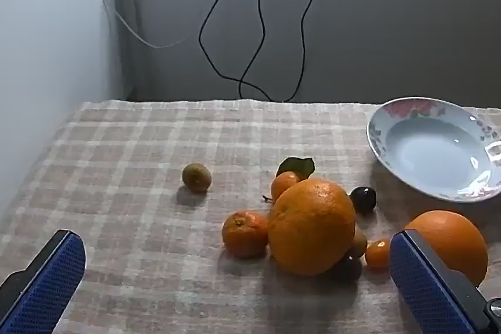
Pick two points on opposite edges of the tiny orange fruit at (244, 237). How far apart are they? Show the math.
True size ~ 3.9 cm
Endpoints: (244, 210), (244, 257)
Apparent size = 257 - 210 = 47 px
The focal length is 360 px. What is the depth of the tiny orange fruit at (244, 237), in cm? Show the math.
Depth = focal length * true size / apparent size = 360 * 3.9 / 47 = 29.9 cm
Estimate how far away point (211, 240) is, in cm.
30.3
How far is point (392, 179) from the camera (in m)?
0.35
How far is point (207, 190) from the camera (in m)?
0.35
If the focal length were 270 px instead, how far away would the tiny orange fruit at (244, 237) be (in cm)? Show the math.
Depth = focal length * true size / apparent size = 270 * 3.9 / 47 = 22.4 cm
